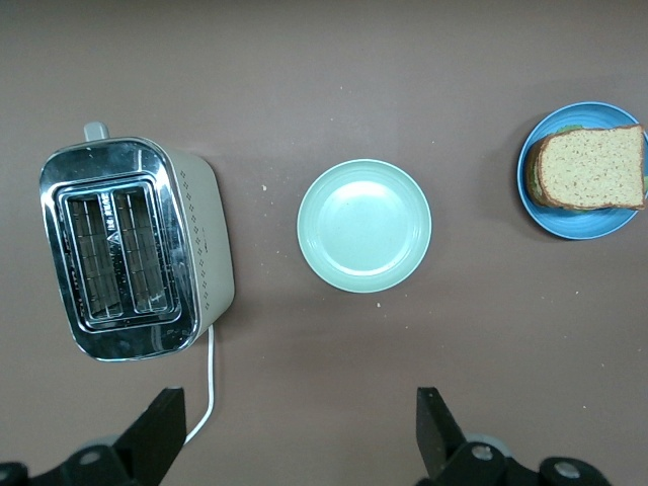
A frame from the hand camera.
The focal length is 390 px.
Operator: How far must the end effector move forward until its tips are level with the toaster?
Robot: 11.7 inches
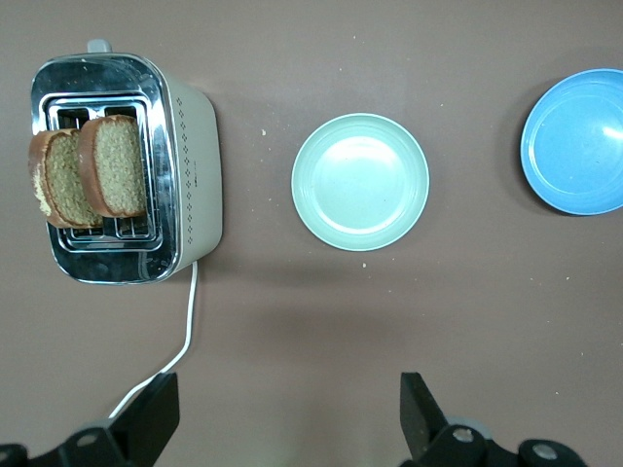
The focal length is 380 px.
Operator: How far must the end effector move forward until its tips are level with the plate at (360, 172)?
Robot: 16.2 inches
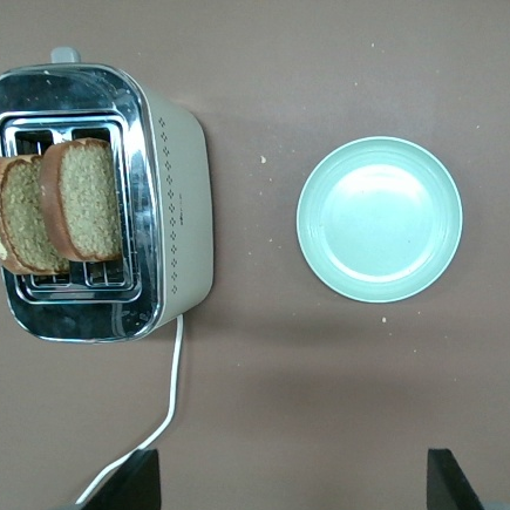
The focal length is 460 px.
Operator: How far must the end effector move forward until its tips are level with the toaster?
Robot: 9.6 inches
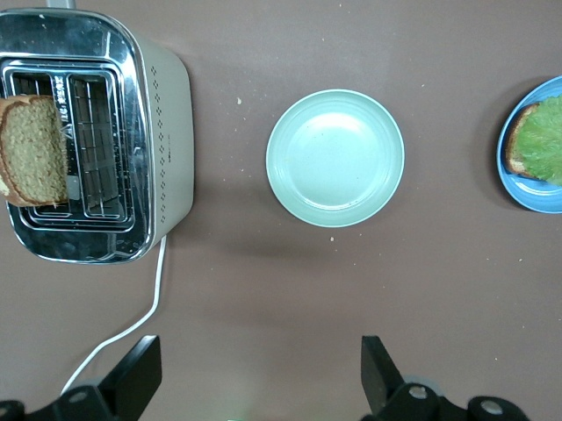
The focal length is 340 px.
Operator: How far must the end effector move forward until its tips are level with the toaster?
Robot: 6.6 inches
